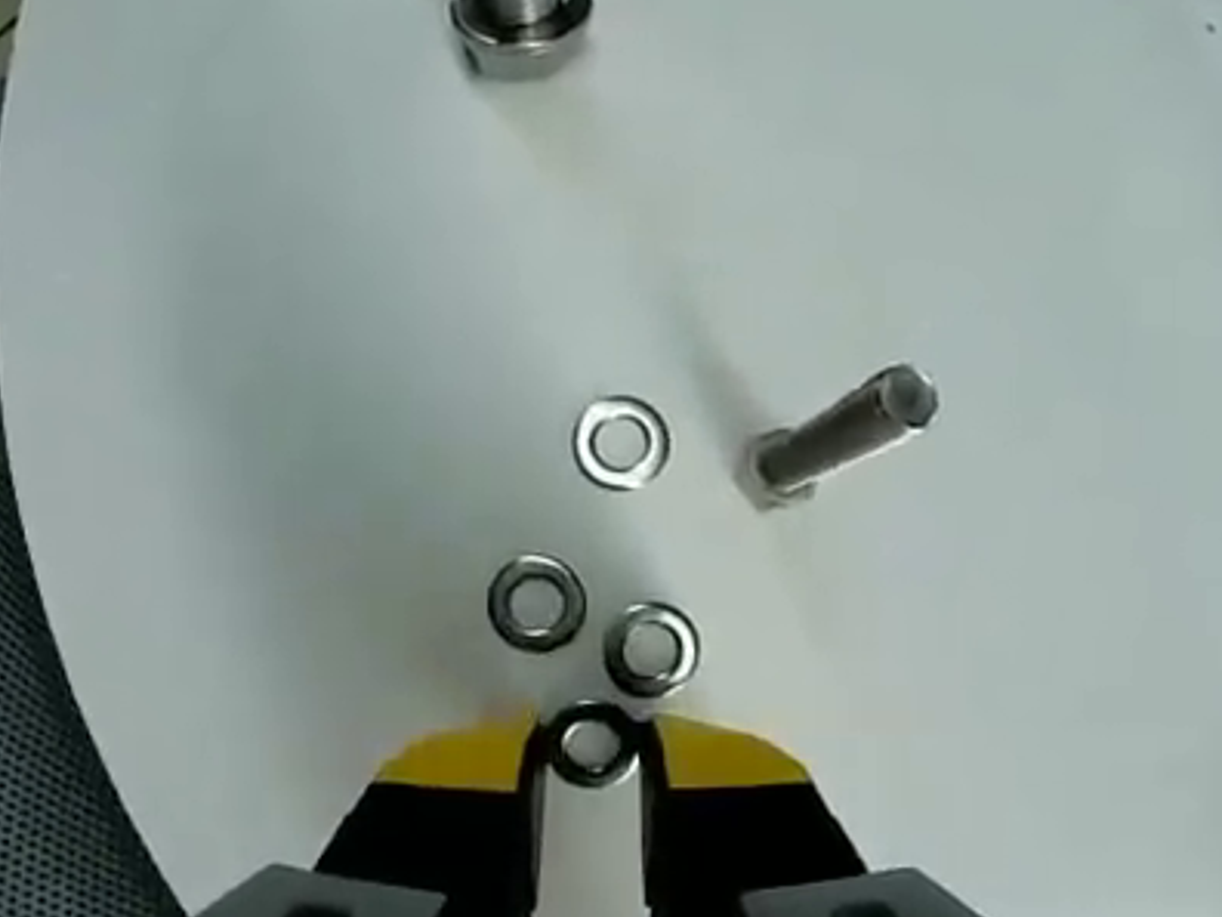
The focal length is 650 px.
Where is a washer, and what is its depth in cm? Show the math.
Location: (615, 409)
Endpoints: (575, 443), (668, 443)
Span in the image = 668 − 575 = 93 px
True span ≈ 2.0 cm
Distance = focal length × true span ÷ span in the image = 650 × 2.0 ÷ 93 = 14.0 cm
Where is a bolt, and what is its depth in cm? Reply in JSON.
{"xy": [519, 20], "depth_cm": 13.8}
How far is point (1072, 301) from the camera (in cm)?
14.3
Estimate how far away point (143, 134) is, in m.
0.16
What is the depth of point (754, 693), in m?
0.13
